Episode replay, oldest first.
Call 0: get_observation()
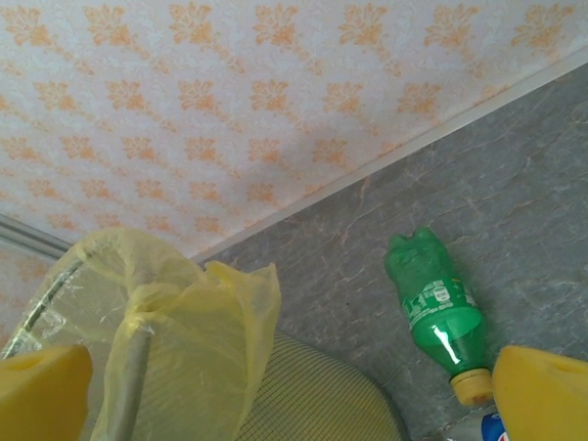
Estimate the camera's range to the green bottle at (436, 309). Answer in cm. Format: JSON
{"value_cm": 33.3}
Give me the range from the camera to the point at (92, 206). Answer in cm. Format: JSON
{"value_cm": 71.0}
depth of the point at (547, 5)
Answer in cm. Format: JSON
{"value_cm": 40.4}
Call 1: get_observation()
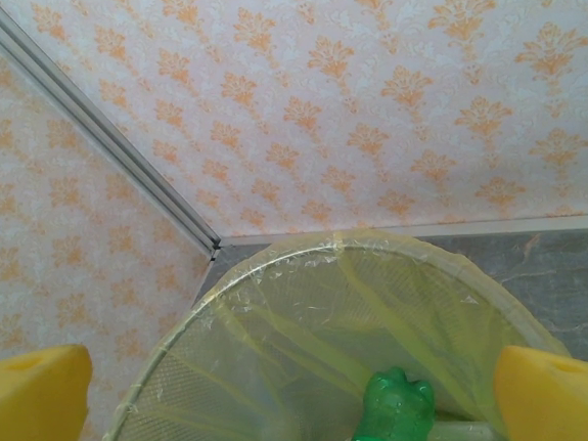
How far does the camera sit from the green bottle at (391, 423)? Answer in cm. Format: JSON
{"value_cm": 33.2}
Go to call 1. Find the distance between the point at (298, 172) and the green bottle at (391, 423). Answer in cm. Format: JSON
{"value_cm": 39.3}
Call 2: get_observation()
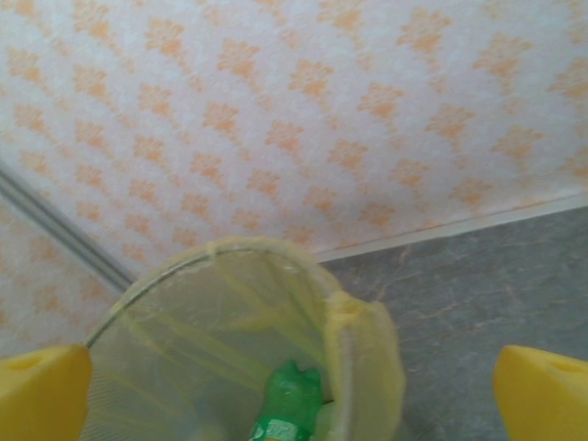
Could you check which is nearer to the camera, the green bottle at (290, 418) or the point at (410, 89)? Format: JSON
{"value": "green bottle at (290, 418)"}
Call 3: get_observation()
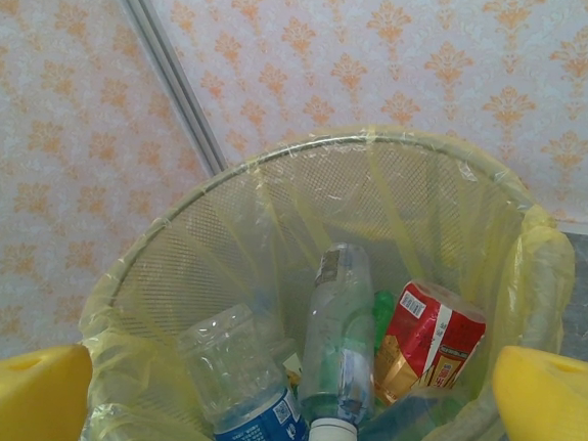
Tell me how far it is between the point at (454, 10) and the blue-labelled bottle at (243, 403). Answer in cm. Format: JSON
{"value_cm": 47.6}
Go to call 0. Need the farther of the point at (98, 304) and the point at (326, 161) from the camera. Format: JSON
{"value": "point at (326, 161)"}
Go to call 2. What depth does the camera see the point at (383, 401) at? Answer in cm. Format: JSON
{"value_cm": 22.6}
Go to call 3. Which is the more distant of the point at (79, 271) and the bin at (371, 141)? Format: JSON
{"value": "point at (79, 271)"}
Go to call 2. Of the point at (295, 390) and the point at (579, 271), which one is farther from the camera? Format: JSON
{"value": "point at (579, 271)"}
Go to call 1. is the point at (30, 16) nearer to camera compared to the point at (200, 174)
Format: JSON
{"value": true}
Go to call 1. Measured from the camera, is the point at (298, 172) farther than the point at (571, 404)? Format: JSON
{"value": true}
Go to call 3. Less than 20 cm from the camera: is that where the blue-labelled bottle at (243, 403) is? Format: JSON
{"value": false}
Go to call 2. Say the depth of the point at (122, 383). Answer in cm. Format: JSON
{"value_cm": 34.7}
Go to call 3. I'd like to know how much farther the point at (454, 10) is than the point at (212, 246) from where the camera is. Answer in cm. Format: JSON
{"value_cm": 13.0}
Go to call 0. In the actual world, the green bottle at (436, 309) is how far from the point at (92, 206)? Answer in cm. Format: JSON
{"value_cm": 61.8}
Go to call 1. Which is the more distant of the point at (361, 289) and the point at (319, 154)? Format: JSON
{"value": "point at (319, 154)"}
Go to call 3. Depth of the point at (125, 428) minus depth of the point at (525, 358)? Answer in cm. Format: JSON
{"value_cm": 10.4}
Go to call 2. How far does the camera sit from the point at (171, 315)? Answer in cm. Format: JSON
{"value_cm": 36.4}
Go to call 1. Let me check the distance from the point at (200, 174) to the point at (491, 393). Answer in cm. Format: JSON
{"value_cm": 57.8}
